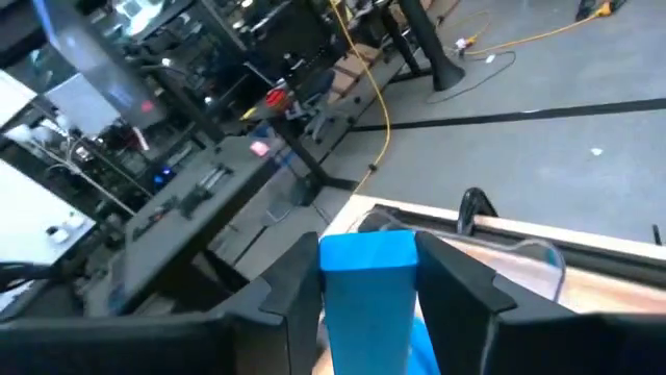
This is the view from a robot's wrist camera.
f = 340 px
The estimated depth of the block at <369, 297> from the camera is 0.1 m.
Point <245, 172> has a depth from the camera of 0.8 m.
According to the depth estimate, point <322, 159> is 3.2 m from the camera.
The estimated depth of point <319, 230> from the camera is 2.4 m.
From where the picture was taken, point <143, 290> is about 0.7 m away.
